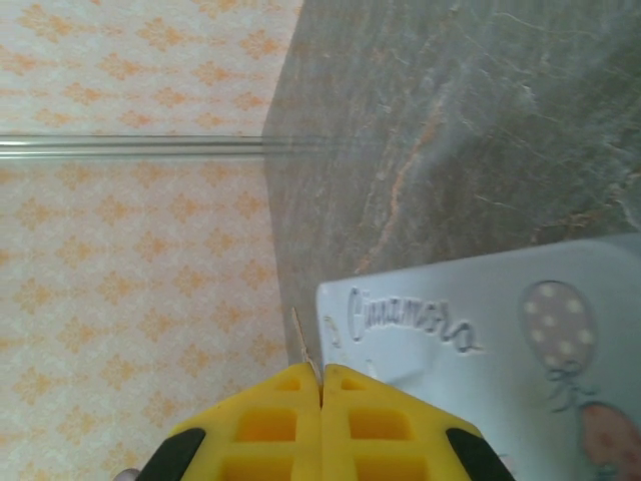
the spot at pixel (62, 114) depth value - 0.631 m
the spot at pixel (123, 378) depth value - 0.659 m
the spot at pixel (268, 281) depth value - 0.766 m
